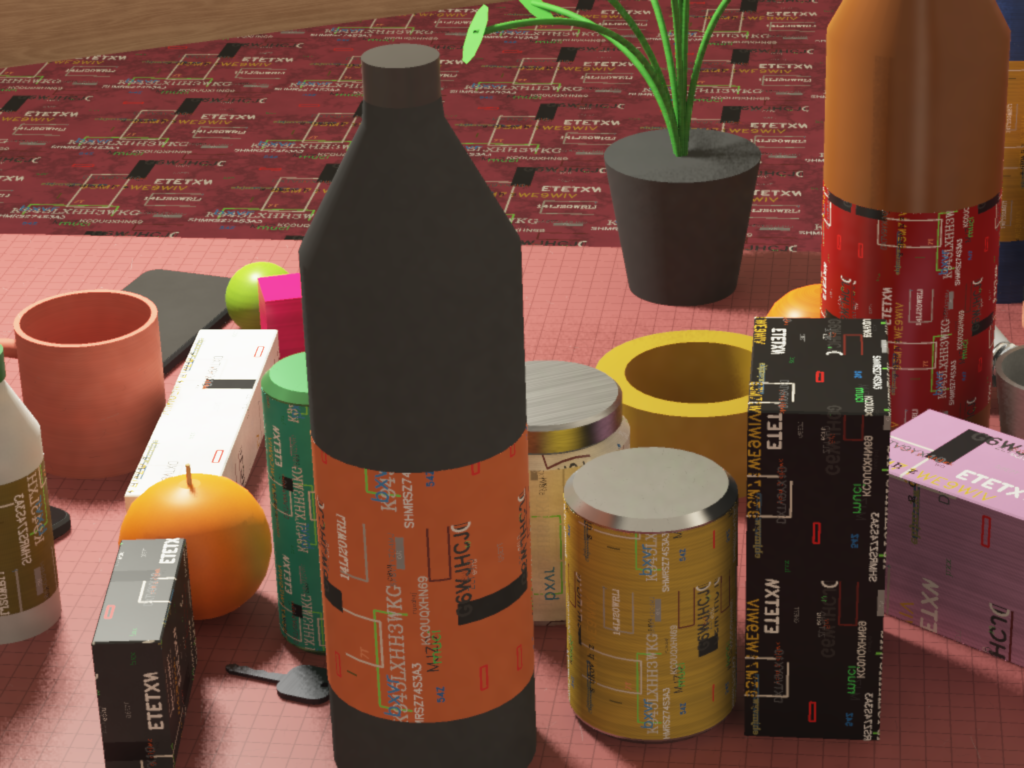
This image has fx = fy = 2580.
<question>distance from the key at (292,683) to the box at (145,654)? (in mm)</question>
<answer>It comes to 100mm.</answer>
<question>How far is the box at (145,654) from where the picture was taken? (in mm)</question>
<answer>Roughly 1078mm from the viewpoint.</answer>
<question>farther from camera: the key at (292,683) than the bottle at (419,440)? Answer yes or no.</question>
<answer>Yes</answer>
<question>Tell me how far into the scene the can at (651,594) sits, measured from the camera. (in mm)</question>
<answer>Roughly 1075mm from the viewpoint.</answer>
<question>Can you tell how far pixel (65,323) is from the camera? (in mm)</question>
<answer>1391mm, roughly.</answer>
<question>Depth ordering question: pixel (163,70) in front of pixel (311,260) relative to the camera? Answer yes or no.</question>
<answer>No</answer>
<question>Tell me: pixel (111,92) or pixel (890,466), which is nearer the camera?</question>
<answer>Pixel (890,466), it seems.</answer>
